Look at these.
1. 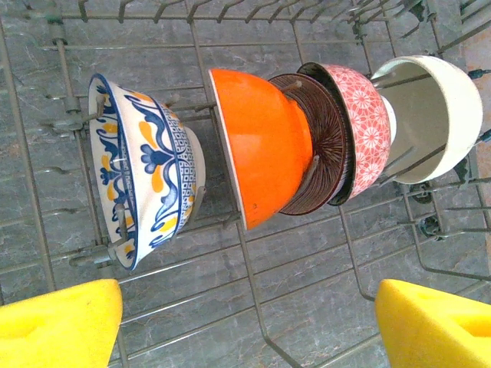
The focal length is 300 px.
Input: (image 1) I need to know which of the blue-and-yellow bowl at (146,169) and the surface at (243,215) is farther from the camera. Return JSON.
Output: {"estimate": "surface at (243,215)"}
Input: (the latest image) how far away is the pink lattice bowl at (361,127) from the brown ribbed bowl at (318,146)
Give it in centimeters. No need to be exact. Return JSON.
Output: {"estimate_cm": 3}
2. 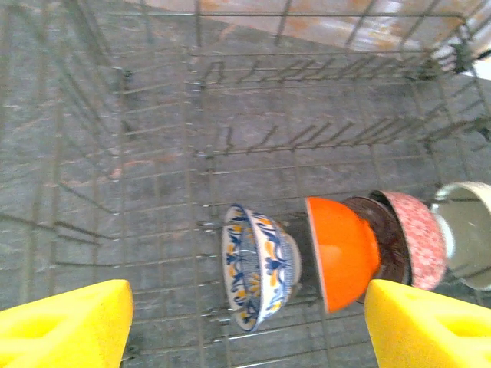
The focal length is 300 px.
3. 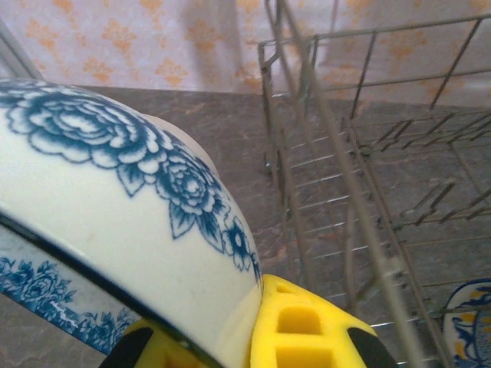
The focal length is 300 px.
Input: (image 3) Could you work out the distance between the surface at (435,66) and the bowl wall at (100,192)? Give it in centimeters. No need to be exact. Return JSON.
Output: {"estimate_cm": 50}
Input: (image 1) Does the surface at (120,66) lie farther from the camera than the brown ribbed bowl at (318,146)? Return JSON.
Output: {"estimate": true}
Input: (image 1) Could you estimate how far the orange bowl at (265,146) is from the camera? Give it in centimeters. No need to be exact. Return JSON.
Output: {"estimate_cm": 18}
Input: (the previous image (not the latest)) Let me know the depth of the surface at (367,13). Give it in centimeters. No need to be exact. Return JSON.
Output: {"estimate_cm": 43}
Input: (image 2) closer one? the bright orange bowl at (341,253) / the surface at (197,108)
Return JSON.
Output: {"estimate": "bright orange bowl at (341,253)"}
